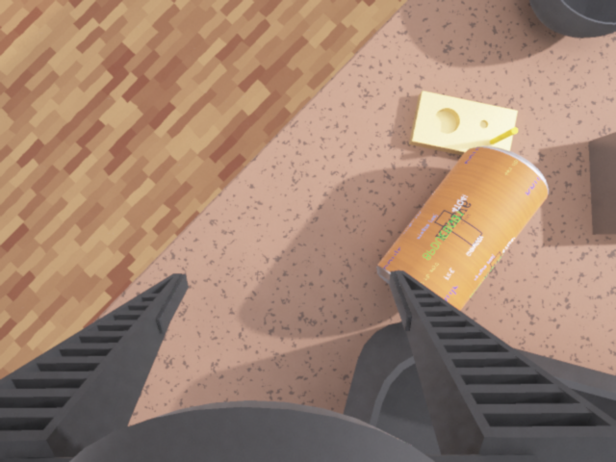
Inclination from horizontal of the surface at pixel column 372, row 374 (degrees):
90 degrees
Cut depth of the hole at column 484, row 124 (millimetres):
3 mm
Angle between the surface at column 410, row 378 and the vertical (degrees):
90 degrees
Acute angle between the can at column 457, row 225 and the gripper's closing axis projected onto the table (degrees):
51 degrees
